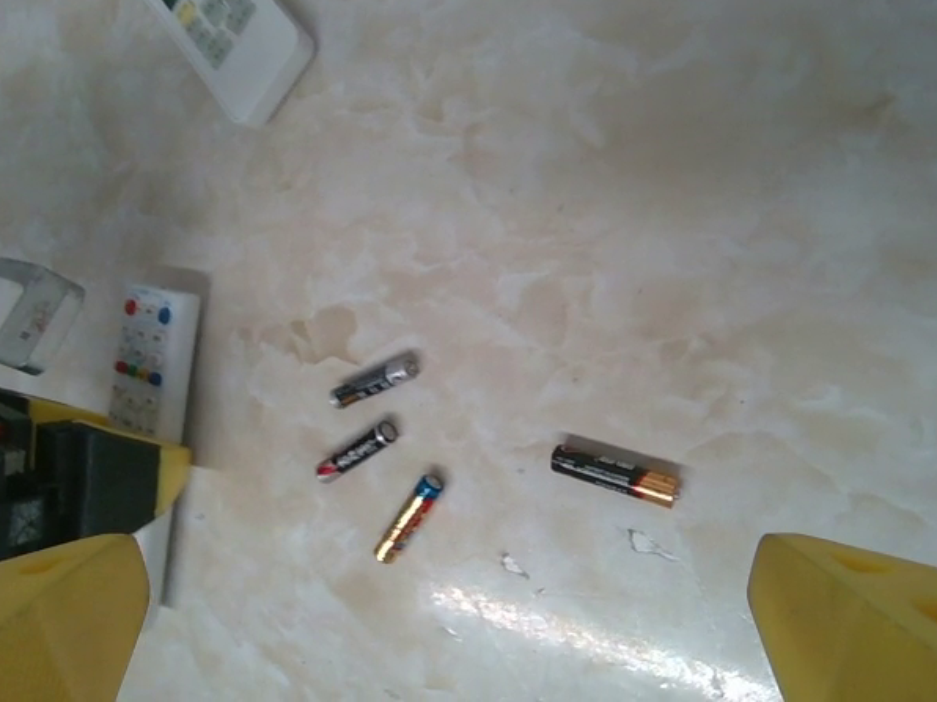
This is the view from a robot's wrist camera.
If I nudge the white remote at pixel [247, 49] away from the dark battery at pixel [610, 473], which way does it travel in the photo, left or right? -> left
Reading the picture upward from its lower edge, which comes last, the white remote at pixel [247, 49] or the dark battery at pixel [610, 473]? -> the white remote
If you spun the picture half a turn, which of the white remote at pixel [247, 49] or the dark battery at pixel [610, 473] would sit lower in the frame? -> the white remote
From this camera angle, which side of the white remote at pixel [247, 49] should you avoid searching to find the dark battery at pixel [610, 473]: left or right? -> left
